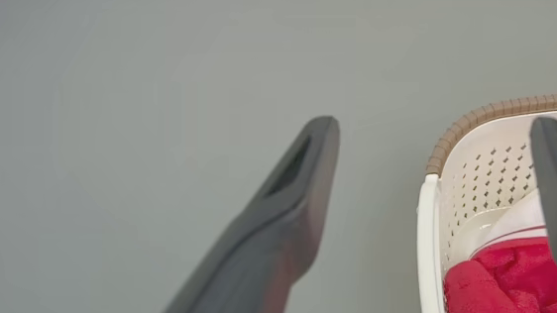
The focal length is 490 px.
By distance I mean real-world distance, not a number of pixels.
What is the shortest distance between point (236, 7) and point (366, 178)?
0.285m

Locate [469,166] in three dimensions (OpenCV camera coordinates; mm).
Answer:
(135, 9, 332)

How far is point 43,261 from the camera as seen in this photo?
1.620 feet

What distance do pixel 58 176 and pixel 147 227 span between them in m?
0.114

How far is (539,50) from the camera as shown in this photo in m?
0.485

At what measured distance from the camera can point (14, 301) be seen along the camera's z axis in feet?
1.579

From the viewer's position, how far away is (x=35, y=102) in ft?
1.948

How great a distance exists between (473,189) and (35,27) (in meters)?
0.560

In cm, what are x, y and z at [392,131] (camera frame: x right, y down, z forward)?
(11.3, -2.5, 47.8)

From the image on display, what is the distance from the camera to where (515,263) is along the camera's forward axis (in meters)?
0.335

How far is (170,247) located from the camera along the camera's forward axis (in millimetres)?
472

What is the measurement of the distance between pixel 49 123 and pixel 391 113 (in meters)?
0.354

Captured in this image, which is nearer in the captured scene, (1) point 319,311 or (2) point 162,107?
(1) point 319,311

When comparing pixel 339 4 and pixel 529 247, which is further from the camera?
pixel 339 4

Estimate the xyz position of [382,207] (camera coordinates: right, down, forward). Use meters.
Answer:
(0.093, 0.047, 0.442)

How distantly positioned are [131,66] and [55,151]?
0.116 meters

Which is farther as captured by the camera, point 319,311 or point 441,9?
point 441,9

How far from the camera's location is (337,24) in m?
0.565

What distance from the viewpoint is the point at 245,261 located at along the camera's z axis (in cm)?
7.8

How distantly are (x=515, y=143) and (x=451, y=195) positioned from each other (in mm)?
66

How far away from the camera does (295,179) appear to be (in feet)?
0.305
